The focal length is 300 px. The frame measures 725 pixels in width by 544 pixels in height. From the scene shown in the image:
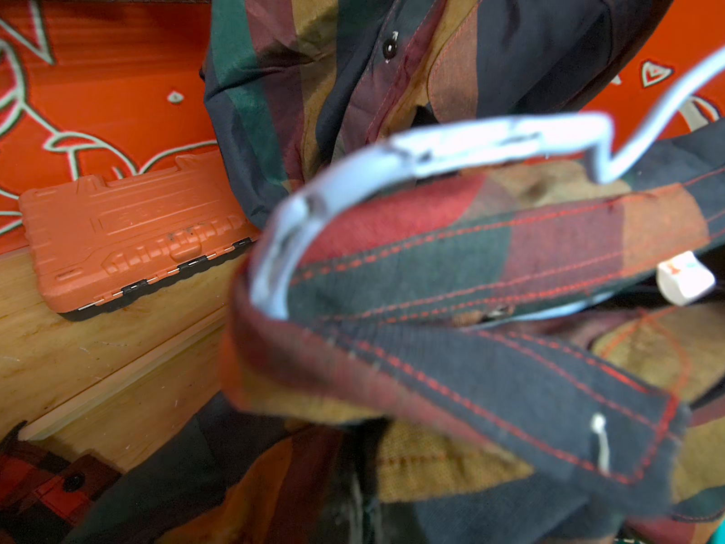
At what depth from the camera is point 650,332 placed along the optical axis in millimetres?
81

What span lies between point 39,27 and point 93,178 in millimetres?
157

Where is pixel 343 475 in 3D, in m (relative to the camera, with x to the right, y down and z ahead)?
(-0.004, 0.044, 0.073)

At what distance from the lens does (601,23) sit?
0.17 m

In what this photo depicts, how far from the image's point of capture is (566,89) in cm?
20.5

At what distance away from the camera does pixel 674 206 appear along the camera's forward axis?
8.9 cm

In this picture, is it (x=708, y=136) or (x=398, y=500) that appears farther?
(x=708, y=136)

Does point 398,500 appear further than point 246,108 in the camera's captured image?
No

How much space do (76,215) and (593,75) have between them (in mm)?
539

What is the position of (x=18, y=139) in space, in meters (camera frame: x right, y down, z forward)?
(-0.408, -0.147, 0.372)

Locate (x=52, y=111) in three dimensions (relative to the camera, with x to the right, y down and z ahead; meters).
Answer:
(-0.375, -0.182, 0.376)

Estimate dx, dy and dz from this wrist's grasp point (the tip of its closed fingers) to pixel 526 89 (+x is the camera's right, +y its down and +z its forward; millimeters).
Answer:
(108, -164, 104)

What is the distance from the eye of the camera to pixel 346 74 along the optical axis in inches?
10.34

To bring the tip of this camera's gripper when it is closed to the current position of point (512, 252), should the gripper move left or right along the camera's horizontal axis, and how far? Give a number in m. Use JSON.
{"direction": "right", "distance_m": 0.032}

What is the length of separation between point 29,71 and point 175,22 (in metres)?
0.17

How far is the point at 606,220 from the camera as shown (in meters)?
0.08

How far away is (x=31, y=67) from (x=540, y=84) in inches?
20.51

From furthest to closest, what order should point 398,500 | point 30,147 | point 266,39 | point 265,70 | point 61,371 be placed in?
1. point 30,147
2. point 61,371
3. point 265,70
4. point 266,39
5. point 398,500

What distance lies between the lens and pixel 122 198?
1.343ft

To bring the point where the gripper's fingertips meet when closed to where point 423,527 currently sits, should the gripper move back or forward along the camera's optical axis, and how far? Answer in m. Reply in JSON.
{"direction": "back", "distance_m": 0.034}

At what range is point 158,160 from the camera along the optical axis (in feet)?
1.59

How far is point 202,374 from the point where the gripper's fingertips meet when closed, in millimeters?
303

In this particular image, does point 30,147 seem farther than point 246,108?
Yes

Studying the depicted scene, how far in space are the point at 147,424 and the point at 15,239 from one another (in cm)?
33.3

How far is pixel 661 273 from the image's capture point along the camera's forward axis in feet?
0.30

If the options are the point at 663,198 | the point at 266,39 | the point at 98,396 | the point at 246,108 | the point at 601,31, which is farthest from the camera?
the point at 98,396

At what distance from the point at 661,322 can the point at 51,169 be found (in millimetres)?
602
